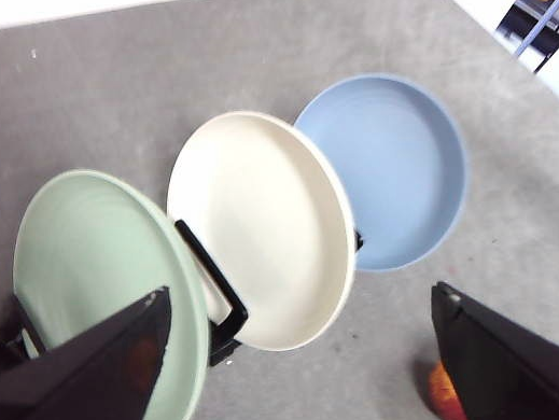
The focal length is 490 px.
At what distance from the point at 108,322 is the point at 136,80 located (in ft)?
1.792

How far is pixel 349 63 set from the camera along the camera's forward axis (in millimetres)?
732

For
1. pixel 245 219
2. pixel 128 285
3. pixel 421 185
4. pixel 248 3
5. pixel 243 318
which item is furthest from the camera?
pixel 248 3

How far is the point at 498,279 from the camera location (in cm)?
58.3

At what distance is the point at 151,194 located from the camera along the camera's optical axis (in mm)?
527

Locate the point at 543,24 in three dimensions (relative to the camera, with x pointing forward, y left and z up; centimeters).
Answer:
(150.2, -83.0, 58.6)

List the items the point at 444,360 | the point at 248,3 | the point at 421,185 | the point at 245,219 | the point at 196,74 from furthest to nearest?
1. the point at 248,3
2. the point at 196,74
3. the point at 421,185
4. the point at 245,219
5. the point at 444,360

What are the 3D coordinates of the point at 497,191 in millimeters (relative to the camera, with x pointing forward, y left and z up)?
(664, -300, 26)

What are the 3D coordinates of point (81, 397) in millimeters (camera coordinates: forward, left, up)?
(90, 35, -34)

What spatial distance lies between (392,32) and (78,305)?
65.1 cm

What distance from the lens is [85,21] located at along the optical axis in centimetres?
63.7

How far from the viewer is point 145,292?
0.357 metres

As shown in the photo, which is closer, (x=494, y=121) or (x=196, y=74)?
(x=196, y=74)

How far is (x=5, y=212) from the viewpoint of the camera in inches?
18.79

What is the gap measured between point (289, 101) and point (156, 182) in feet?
0.724

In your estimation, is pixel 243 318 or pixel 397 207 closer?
pixel 243 318

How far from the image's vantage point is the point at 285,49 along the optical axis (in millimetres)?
712

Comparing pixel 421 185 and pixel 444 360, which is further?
pixel 421 185

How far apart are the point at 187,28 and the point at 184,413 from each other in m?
0.543

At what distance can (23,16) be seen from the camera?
607 mm

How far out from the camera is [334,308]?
0.368m

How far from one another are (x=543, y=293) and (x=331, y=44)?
1.504 ft

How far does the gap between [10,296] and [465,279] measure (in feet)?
1.550
